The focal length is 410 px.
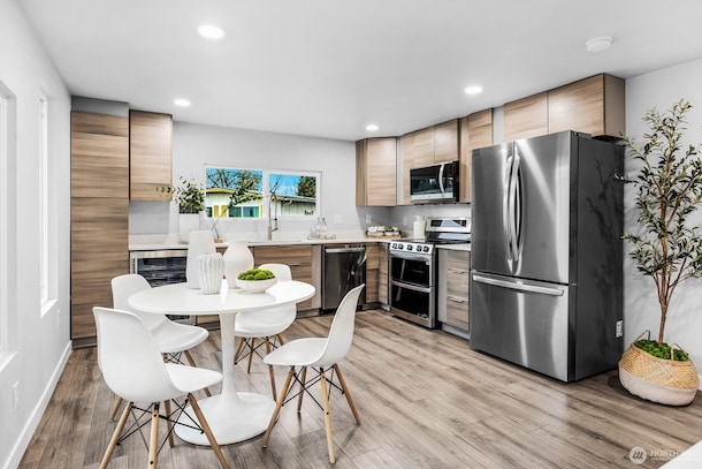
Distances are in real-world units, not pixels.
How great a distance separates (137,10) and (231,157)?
2.90 meters

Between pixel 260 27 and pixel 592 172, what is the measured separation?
2.60m

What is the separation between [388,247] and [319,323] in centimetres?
131

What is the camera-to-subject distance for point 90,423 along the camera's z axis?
2.44 m

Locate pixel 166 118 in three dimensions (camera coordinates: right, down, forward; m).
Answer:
(-1.99, -1.26, 4.41)

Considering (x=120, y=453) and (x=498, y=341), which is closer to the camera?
(x=120, y=453)

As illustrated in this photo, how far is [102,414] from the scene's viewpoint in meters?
2.56

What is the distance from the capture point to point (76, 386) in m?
2.97

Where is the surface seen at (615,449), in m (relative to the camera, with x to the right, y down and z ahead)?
(1.39, 1.14, 2.21)

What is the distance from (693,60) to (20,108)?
4.38 metres

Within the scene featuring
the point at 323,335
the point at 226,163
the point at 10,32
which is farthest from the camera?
the point at 226,163

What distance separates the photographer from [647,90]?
3.27 metres

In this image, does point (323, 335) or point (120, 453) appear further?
point (323, 335)

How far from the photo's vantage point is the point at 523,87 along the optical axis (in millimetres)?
3579

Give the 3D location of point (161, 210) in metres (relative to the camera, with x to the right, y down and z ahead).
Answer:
(-2.17, -0.28, 4.68)

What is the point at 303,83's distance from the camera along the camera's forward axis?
11.5 ft

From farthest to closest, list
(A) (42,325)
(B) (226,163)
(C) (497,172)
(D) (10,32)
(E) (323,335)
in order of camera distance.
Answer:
(B) (226,163) > (E) (323,335) > (C) (497,172) > (A) (42,325) > (D) (10,32)

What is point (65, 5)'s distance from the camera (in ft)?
7.33

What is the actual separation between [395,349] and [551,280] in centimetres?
152

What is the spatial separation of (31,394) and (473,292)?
131 inches

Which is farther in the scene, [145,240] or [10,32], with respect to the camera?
[145,240]

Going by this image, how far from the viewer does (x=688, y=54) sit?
2918 millimetres

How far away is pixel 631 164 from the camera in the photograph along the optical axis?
3.37 m
